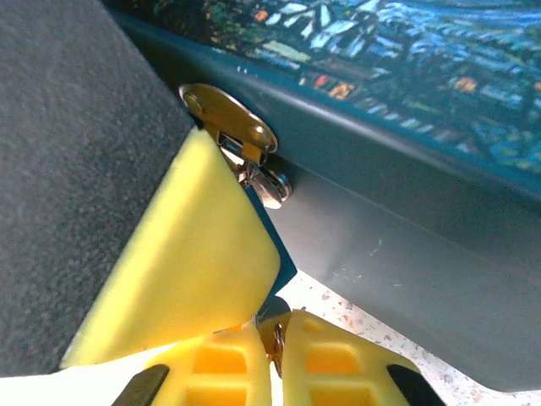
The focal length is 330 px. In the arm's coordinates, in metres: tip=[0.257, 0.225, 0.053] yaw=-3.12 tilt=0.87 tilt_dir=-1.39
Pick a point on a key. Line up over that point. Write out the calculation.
Key: at (275, 343)
Where the gripper would land: (276, 329)
Gap right in the picture ≈ 0.003 m
Gap up in the picture ≈ -0.004 m
Picture right, in the arm's axes = (cos(yaw), sin(yaw)) = (cos(-3.12), sin(-3.12)) = (-1.000, -0.022)
Picture up, in the arm's axes = (-sin(yaw), cos(yaw)) = (0.022, -1.000)
Move = gap right × picture right + gap up × picture up = 0.003 × (-1.000, -0.022) + (-0.004) × (0.022, -1.000) = (-0.003, 0.004) m
Target = tip + move = (0.257, 0.225) + (-0.003, 0.004) = (0.254, 0.229) m
Distance to move = √((-0.003)² + 0.004²) = 0.005 m
Lined up already (within 0.02 m)? 0.005 < 0.02, so yes
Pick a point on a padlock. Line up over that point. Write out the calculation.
Padlock: at (269, 184)
Where the gripper would land: (276, 329)
Gap right in the picture ≈ 0.004 m
Gap up in the picture ≈ 0.030 m
Picture right, in the arm's axes = (cos(yaw), sin(yaw)) = (cos(-3.12), sin(-3.12)) = (-1.000, -0.022)
Picture up, in the arm's axes = (-sin(yaw), cos(yaw)) = (0.022, -1.000)
Move = gap right × picture right + gap up × picture up = 0.004 × (-1.000, -0.022) + 0.030 × (0.022, -1.000) = (-0.003, -0.030) m
Target = tip + move = (0.257, 0.225) + (-0.003, -0.030) = (0.254, 0.195) m
Distance to move = √((-0.003)² + (-0.030)²) = 0.030 m
Lined up already (within 0.02 m)? 0.030 ≥ 0.02, so no
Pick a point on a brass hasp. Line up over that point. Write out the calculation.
Brass hasp: at (226, 125)
Where the gripper would land: (276, 329)
Gap right in the picture ≈ -0.002 m
Gap up in the picture ≈ 0.037 m
Picture right, in the arm's axes = (cos(yaw), sin(yaw)) = (cos(-3.12), sin(-3.12)) = (-1.000, -0.022)
Picture up, in the arm's axes = (-sin(yaw), cos(yaw)) = (0.022, -1.000)
Move = gap right × picture right + gap up × picture up = -0.002 × (-1.000, -0.022) + 0.037 × (0.022, -1.000) = (0.003, -0.037) m
Target = tip + move = (0.257, 0.225) + (0.003, -0.037) = (0.260, 0.188) m
Distance to move = √(0.003² + (-0.037)²) = 0.037 m
Lined up already (within 0.02 m)? 0.037 ≥ 0.02, so no
